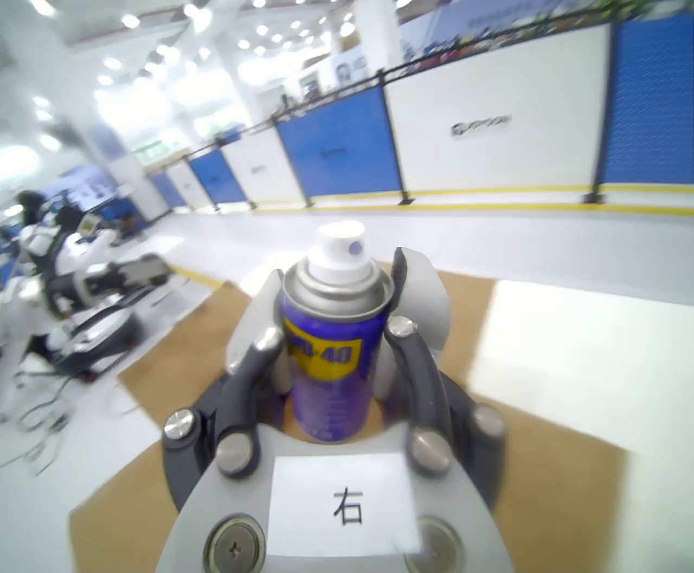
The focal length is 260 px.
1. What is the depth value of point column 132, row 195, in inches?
213.3in.
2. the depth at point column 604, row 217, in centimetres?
159.4cm.
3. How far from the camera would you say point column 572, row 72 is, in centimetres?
142.2cm.
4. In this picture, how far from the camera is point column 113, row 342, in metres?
2.072m.
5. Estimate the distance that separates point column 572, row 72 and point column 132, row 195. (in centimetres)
711.4cm.
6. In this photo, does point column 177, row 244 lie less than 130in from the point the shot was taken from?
Yes.
